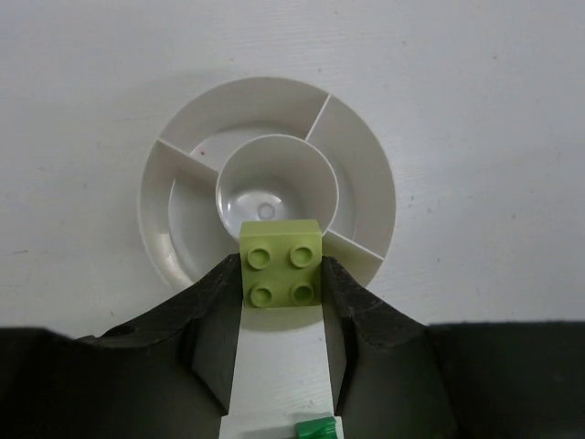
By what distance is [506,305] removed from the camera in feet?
1.075

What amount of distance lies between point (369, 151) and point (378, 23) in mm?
178

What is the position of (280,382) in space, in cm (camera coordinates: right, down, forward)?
(-1.2, 12.9, 29.2)

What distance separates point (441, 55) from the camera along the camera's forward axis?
1.106ft

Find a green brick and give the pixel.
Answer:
(317, 429)

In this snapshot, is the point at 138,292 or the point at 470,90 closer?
the point at 138,292

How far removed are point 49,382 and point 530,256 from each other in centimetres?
38.8

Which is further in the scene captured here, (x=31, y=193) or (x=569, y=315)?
(x=569, y=315)

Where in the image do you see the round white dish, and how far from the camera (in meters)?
(362, 155), 0.231 meters

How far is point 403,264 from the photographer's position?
12.41 inches

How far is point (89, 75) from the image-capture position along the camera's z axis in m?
0.287

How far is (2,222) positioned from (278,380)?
0.247m

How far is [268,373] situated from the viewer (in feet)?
0.955

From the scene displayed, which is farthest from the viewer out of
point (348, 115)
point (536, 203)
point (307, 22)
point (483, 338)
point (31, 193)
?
point (536, 203)

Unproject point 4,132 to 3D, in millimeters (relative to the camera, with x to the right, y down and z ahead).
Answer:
(-226, -72, 274)

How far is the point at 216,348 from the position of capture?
0.315 feet

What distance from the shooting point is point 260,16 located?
313mm

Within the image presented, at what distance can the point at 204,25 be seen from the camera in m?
0.305

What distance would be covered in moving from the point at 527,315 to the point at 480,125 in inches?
7.24

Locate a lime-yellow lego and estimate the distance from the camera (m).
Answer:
(281, 264), 0.144 m
